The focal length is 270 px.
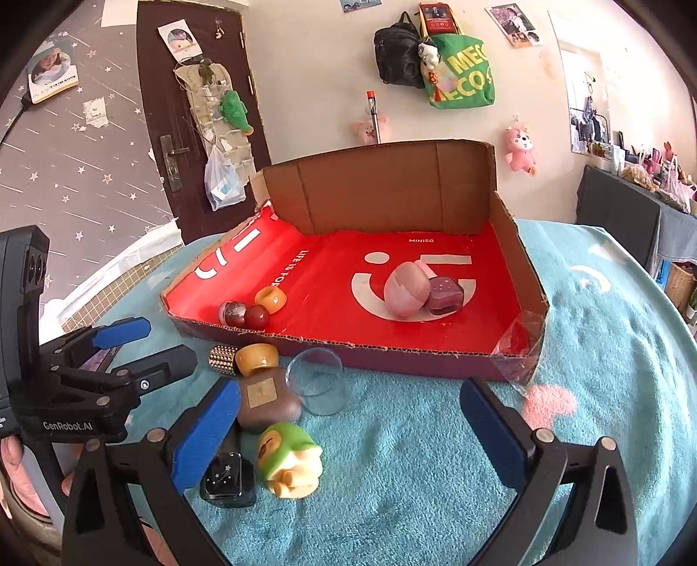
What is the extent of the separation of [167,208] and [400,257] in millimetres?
943

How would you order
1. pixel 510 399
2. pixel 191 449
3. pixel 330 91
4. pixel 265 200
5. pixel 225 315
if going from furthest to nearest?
pixel 330 91 → pixel 265 200 → pixel 225 315 → pixel 510 399 → pixel 191 449

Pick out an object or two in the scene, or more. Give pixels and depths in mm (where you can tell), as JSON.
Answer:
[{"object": "small dark purple bottle", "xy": [444, 296], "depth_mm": 225}, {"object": "pink egg-shaped case", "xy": [406, 288], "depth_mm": 221}, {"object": "clear plastic cup", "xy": [320, 383]}]

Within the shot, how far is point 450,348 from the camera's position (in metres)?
0.201

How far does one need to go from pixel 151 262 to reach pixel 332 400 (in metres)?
0.952

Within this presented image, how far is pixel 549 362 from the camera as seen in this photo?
0.544ft

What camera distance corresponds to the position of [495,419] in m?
0.074

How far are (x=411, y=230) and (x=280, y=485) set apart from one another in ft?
1.187

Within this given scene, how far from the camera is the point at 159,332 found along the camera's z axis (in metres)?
0.301

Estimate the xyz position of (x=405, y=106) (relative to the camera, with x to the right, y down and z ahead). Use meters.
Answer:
(0.282, -0.980, 1.054)

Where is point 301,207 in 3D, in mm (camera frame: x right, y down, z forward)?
(-79, -157, 417)

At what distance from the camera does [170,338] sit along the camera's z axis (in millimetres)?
284

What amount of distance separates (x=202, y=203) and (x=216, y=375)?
43.40 inches

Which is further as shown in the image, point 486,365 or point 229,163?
point 229,163

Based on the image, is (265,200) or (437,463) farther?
(265,200)

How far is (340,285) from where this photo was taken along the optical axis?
29.8 centimetres

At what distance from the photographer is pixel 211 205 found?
1.083m

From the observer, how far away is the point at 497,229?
26.9 centimetres
